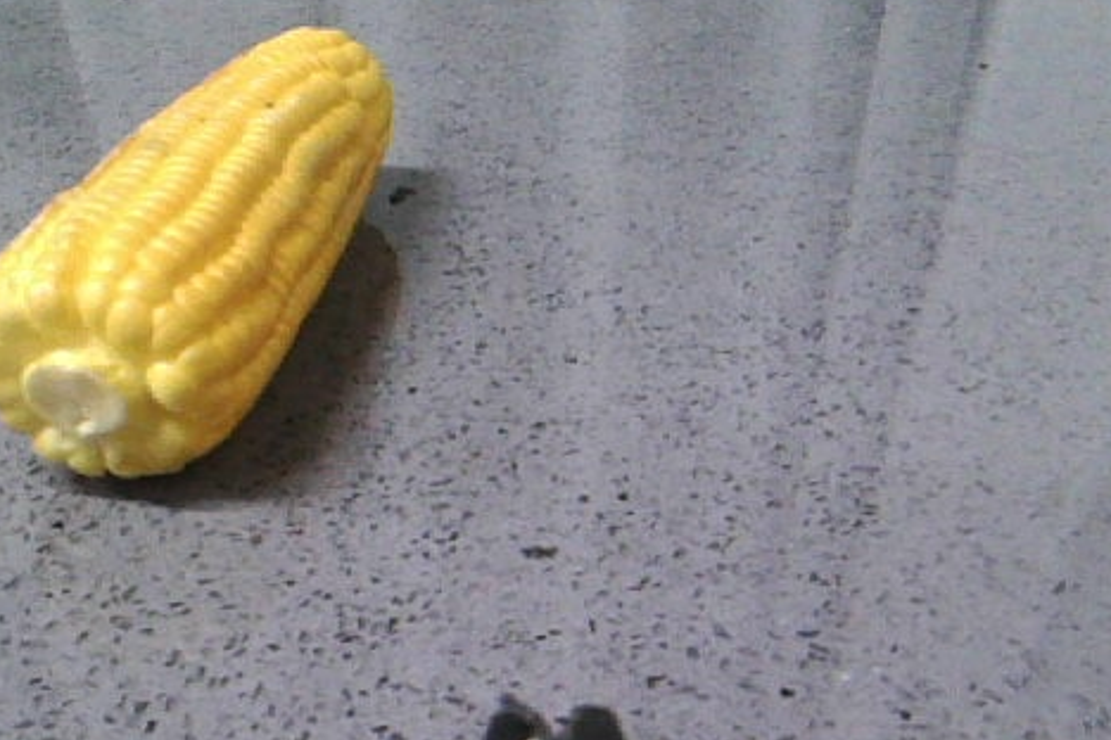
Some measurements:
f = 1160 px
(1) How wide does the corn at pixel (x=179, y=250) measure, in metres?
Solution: That'd be about 0.05 m.
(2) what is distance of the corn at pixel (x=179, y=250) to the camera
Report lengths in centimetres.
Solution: It's roughly 20 cm from the lens.
